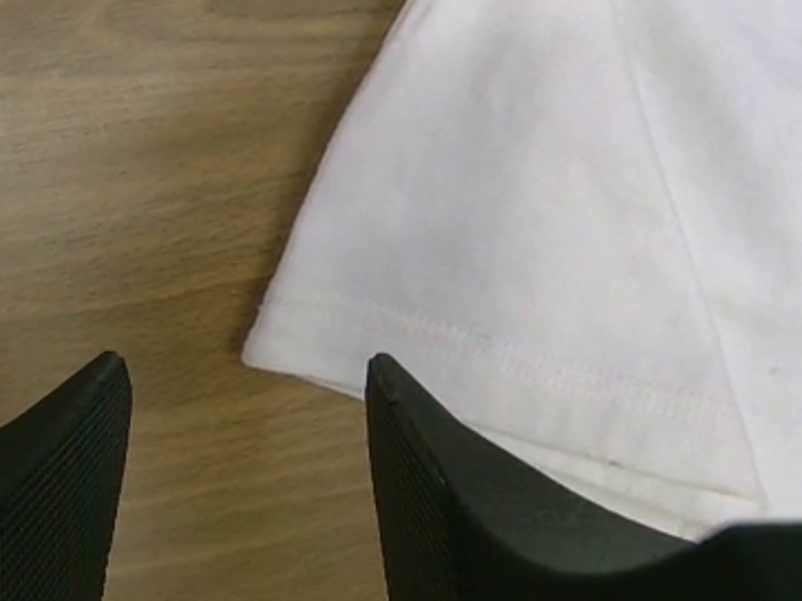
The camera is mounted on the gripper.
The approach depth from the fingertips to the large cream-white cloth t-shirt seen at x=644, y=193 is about 66 mm.
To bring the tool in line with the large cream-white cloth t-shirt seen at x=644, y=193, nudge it right.
